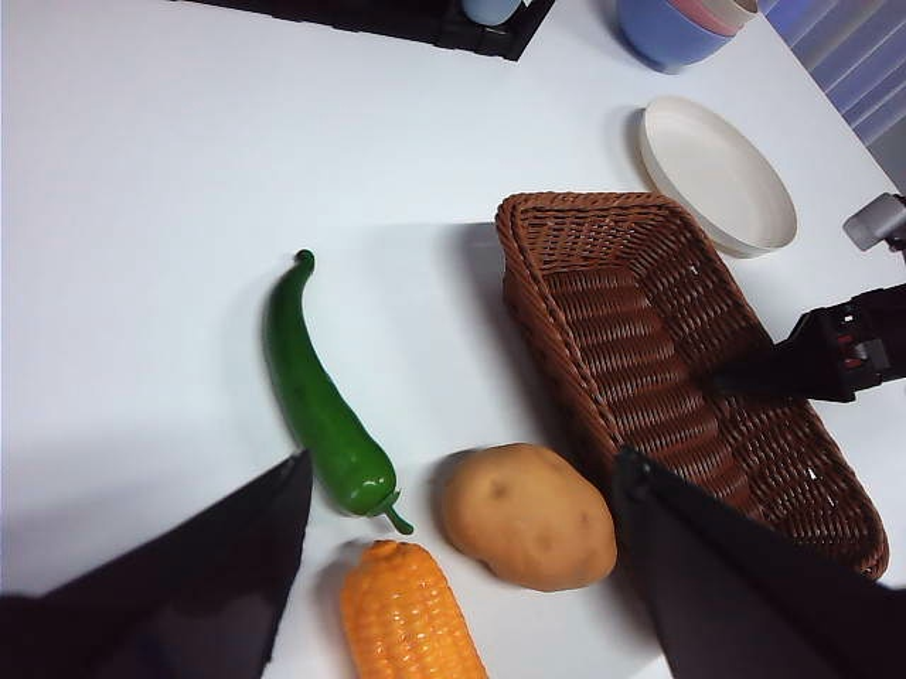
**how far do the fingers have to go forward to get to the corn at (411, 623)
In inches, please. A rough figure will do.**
4

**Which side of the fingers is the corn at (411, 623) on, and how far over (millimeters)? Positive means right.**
-21

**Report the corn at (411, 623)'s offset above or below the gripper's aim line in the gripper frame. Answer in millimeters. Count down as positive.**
129

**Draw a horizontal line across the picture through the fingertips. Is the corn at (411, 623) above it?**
no

